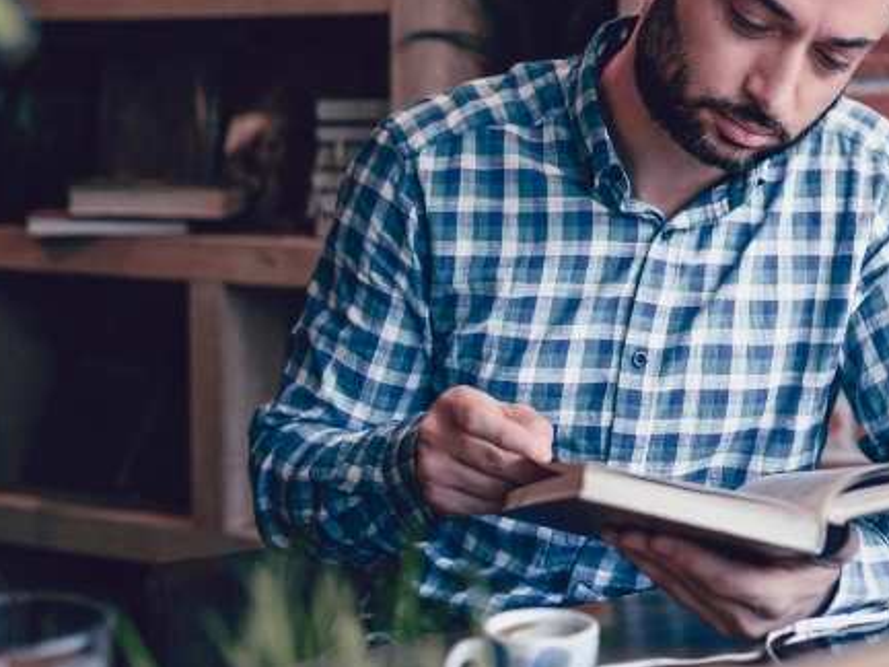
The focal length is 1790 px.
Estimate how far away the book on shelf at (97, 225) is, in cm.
267.6
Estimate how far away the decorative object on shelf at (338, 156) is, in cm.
258.0
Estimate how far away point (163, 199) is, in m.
2.654
